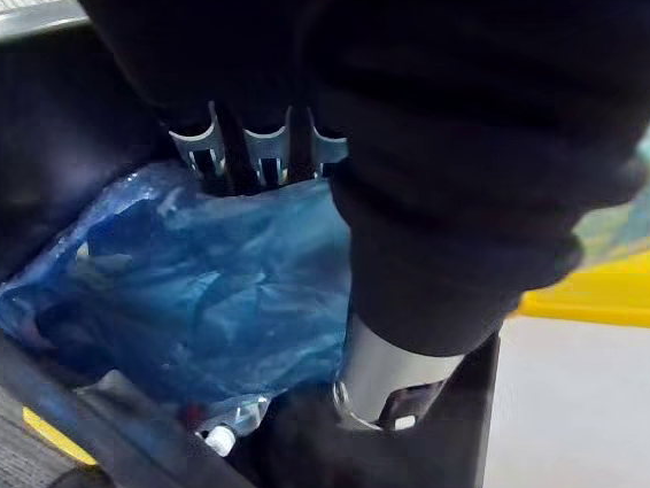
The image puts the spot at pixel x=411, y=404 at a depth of 0.14 meters.
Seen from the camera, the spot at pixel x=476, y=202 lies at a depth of 0.09 meters.
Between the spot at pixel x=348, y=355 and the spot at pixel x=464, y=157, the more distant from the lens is the spot at pixel x=348, y=355.
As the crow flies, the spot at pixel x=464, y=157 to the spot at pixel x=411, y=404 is 0.11 meters.
